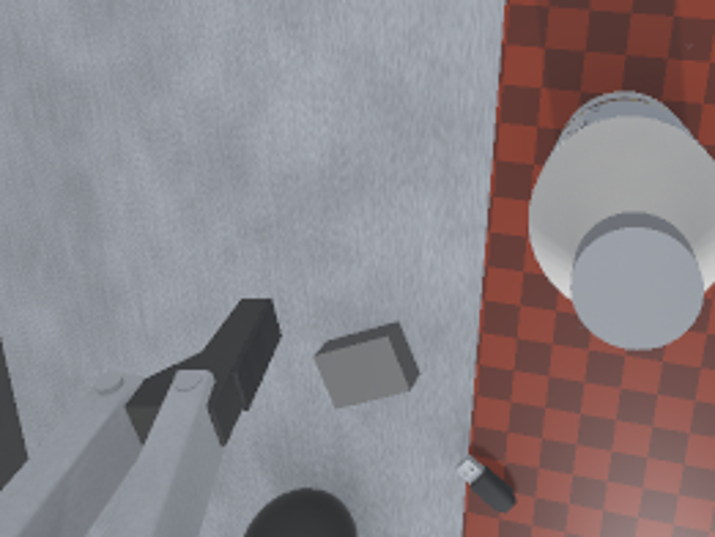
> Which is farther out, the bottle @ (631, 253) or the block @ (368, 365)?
the block
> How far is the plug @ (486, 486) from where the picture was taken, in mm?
about 366 mm
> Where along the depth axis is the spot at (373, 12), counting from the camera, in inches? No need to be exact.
about 12 in
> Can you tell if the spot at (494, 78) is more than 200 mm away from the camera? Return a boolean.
true
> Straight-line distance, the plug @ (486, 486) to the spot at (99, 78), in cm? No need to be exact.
about 32 cm
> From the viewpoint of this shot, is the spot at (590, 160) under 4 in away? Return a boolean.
false
